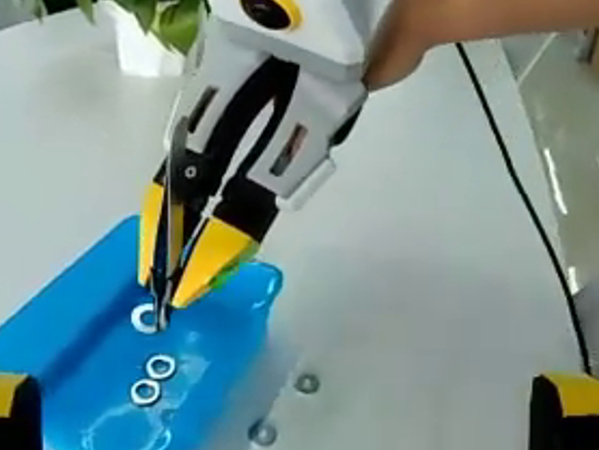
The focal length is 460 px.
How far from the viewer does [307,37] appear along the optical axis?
173 millimetres

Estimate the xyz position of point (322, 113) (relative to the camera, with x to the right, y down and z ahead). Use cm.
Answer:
(1.0, -5.1, 20.2)

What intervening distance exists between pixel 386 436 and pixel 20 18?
2923 millimetres

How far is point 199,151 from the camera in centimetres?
20.7

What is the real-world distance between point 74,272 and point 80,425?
97 millimetres

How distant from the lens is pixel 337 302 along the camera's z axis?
34.2 centimetres

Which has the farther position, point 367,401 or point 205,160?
point 367,401

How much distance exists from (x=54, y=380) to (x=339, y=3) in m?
0.265

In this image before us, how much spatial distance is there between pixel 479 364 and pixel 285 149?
220 mm

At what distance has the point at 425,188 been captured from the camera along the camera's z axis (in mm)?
492

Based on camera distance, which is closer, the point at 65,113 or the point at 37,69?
the point at 65,113

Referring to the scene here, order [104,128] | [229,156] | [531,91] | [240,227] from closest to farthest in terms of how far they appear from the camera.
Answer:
[240,227] → [229,156] → [104,128] → [531,91]

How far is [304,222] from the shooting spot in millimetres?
417

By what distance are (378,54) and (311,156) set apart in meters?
0.074

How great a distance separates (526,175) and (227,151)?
0.473 meters

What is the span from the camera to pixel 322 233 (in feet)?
1.342

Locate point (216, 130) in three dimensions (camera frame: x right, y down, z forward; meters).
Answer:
(-0.039, -0.045, 0.210)

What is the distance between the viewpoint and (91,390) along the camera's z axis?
248mm

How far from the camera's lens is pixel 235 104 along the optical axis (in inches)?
8.44

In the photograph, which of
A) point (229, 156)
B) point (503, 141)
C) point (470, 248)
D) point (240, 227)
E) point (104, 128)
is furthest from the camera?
point (503, 141)

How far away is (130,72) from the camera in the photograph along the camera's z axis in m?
0.681

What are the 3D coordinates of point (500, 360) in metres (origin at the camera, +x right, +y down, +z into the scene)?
(0.150, 0.104, 0.308)

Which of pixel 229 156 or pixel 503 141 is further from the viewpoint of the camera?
pixel 503 141
